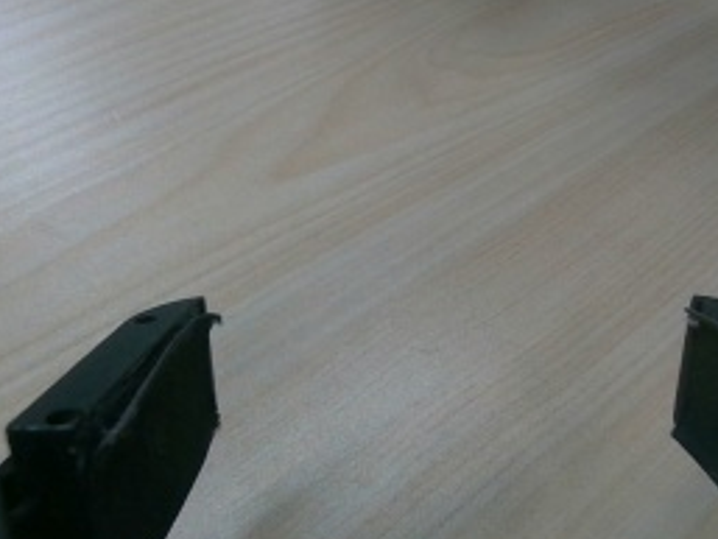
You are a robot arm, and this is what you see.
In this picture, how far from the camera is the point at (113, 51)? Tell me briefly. 21.3 centimetres, roughly.
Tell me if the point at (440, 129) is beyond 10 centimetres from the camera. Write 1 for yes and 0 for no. 1
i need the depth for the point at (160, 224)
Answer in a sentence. I'd say 16.4 centimetres.
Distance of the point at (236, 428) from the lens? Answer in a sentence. The camera is 12.9 centimetres from the point at (236, 428).
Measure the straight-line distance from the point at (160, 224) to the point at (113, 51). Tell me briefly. Straight line: 8.5 centimetres.
